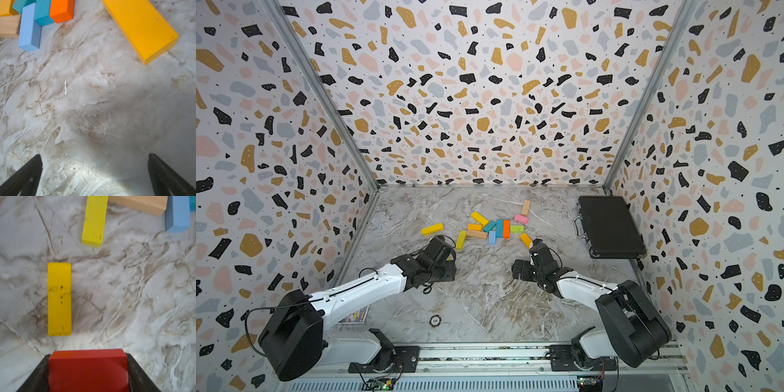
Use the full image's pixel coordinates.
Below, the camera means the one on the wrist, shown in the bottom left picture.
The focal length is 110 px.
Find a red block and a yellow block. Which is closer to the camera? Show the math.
Red block: at (87, 370), depth ≈ 7.9 cm
Yellow block: at (59, 299), depth ≈ 14.3 cm
Compare the depths: 7.9 < 14.3
Closer: red block
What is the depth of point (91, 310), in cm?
16.2
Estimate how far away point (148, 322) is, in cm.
17.2
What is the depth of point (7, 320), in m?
0.15
